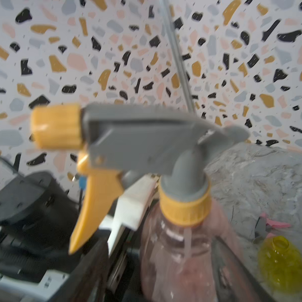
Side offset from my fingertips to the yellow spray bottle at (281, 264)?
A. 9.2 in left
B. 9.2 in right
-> B
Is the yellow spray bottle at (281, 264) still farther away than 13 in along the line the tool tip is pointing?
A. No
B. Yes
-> A
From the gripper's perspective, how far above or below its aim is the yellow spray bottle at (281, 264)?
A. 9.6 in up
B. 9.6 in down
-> B
